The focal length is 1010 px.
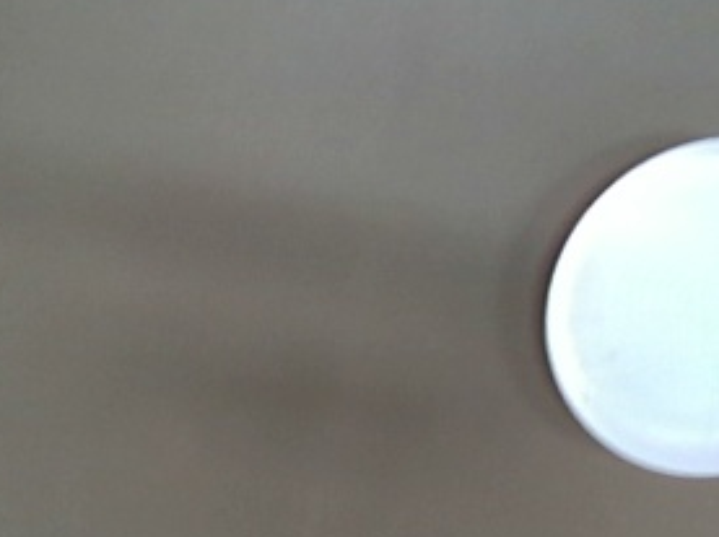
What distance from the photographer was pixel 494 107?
20.71 inches

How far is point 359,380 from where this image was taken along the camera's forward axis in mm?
556

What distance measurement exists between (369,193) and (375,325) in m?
0.073

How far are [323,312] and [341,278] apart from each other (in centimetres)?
2.1

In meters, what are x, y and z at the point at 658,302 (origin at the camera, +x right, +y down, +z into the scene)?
(0.162, 0.018, 0.546)

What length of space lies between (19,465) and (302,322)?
0.179 meters

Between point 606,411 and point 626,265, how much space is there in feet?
0.270

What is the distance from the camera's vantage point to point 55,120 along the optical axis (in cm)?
52.0

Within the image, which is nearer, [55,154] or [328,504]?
[55,154]

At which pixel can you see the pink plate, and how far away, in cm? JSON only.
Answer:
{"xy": [717, 304], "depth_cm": 54.8}

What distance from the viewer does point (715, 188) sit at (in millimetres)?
533

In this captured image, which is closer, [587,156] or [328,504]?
[587,156]

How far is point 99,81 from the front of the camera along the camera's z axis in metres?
0.516

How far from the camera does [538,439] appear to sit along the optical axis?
56.7cm

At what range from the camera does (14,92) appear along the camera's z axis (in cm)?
51.6

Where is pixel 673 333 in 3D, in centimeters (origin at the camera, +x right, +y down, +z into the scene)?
(17.2, 3.6, 55.1)

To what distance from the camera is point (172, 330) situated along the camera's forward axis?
1.793 feet
